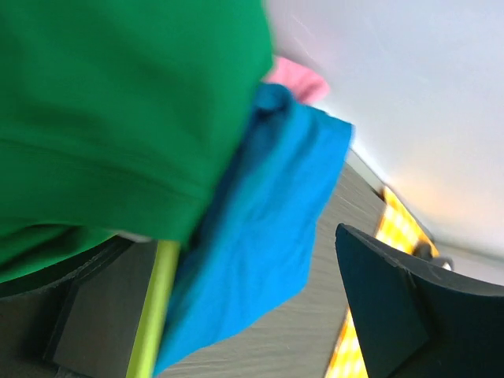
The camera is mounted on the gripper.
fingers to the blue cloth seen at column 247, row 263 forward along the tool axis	0.9 in.
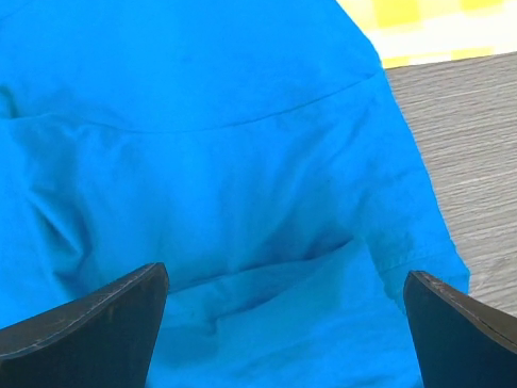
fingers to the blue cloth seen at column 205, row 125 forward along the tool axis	4.6 in.
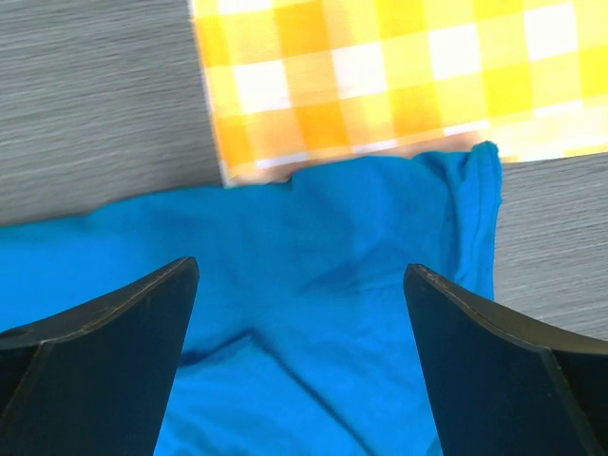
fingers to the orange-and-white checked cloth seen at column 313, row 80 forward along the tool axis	4.0 in.
